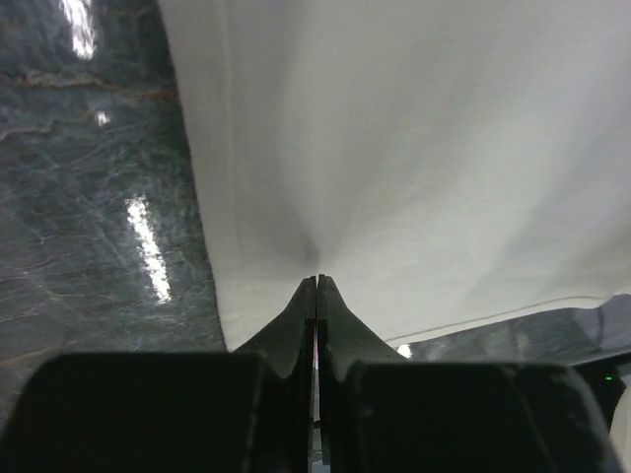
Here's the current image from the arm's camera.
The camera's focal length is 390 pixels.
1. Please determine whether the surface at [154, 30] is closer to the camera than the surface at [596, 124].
Yes
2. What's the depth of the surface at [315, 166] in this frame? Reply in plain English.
The distance from the camera to the surface at [315, 166] comes out to 11.9 centimeters.
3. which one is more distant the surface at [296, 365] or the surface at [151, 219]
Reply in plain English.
Seen from the camera, of the surface at [296, 365] and the surface at [151, 219] the further one is the surface at [151, 219].
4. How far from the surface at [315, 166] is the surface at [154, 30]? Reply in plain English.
Between the surface at [154, 30] and the surface at [315, 166], the distance is 5.5 centimeters.
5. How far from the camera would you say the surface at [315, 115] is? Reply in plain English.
The distance from the camera to the surface at [315, 115] is 10.6 centimeters.
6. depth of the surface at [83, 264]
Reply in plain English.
The depth of the surface at [83, 264] is 12.5 centimeters.
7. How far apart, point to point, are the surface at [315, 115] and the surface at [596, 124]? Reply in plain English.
The estimated distance from the surface at [596, 124] to the surface at [315, 115] is 10.4 centimeters.
